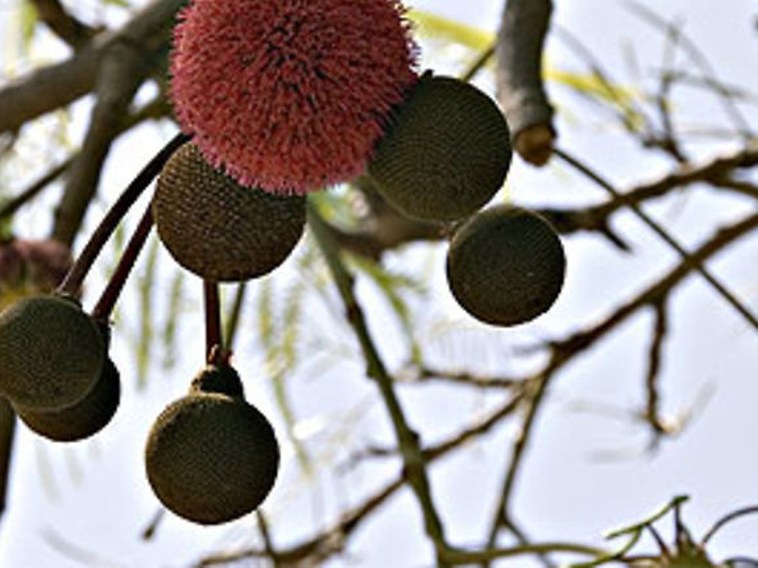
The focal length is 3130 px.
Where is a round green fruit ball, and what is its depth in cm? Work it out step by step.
Location: (211, 457)
Edge pixels: (178, 399), (245, 514)
Apparent size = √((245 − 178)² + (514 − 399)²) = 133 px
True size ≈ 1.9 cm
Depth = focal length × true size / apparent size = 3130 × 1.9 / 133 = 44.7 cm
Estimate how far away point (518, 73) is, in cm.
61.8
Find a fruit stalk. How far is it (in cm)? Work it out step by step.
Location: (116, 215)
Edge pixels: (59, 293), (179, 133)
Apparent size = √((179 − 59)² + (293 − 133)²) = 200 px
True size ≈ 2.9 cm
Depth = focal length × true size / apparent size = 3130 × 2.9 / 200 = 45.4 cm
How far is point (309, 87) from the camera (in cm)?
45.5
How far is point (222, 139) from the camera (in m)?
0.451
